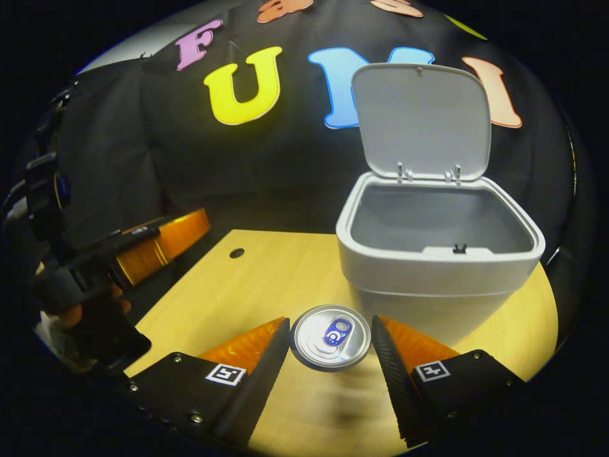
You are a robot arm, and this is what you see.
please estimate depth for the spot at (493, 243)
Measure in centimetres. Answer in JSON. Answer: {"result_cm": 18.3}
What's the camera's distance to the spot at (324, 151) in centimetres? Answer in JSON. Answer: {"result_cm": 49.3}
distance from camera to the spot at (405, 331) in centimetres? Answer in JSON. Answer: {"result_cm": 10.2}
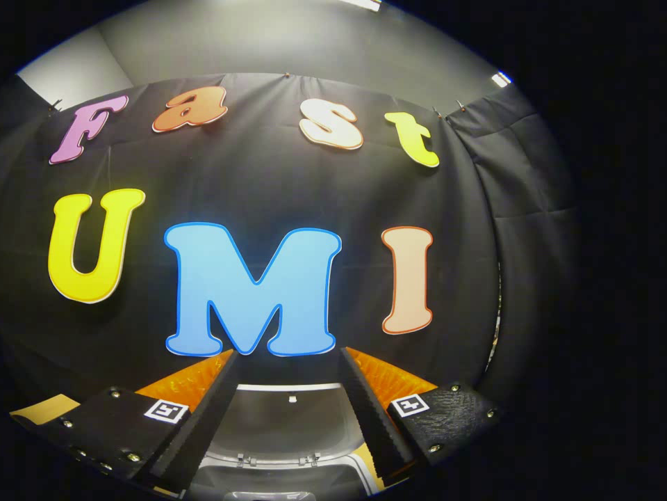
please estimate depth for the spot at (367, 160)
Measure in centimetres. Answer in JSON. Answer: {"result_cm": 52.0}
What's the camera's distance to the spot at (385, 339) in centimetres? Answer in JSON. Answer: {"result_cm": 45.3}
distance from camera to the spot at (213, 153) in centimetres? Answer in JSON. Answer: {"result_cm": 38.9}
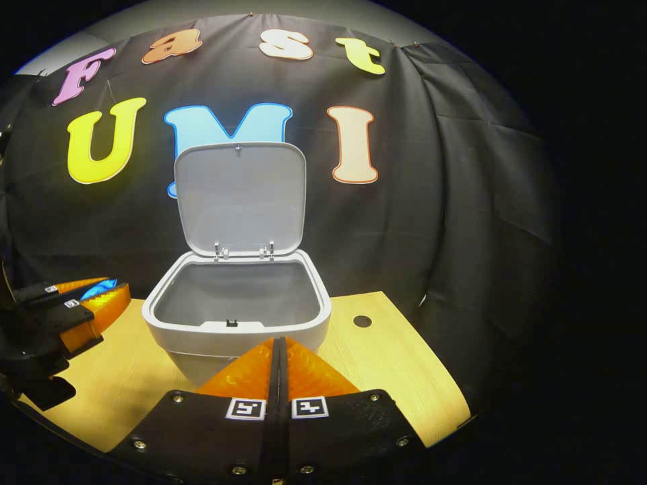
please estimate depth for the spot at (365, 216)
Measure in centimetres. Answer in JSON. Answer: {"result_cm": 66.3}
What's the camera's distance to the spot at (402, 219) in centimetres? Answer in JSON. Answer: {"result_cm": 71.1}
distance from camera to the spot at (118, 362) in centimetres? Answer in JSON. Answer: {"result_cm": 22.6}
